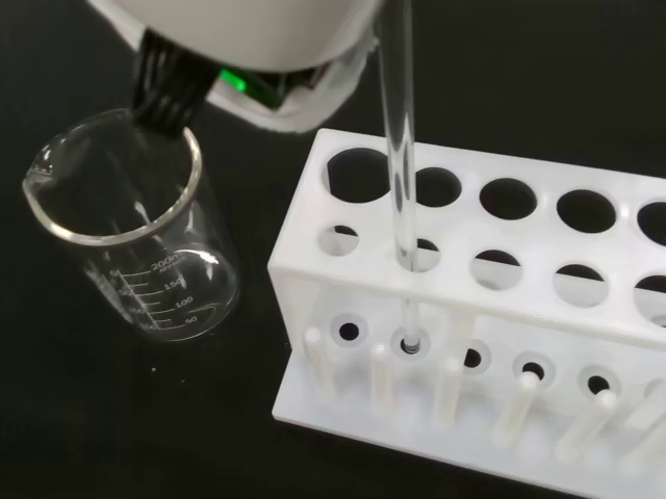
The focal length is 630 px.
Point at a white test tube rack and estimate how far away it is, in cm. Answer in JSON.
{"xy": [490, 303], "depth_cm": 22.0}
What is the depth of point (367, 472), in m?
0.277
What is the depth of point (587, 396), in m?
0.284
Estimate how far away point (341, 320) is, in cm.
31.3
